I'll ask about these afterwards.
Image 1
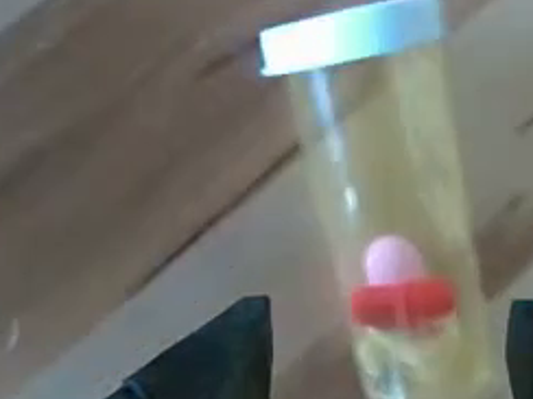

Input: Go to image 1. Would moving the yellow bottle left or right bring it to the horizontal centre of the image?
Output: left
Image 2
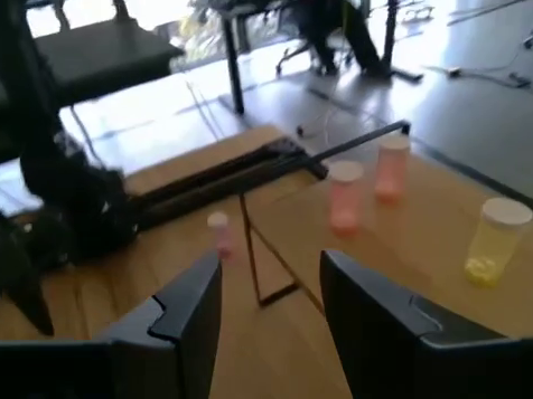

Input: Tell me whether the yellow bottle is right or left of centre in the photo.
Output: right
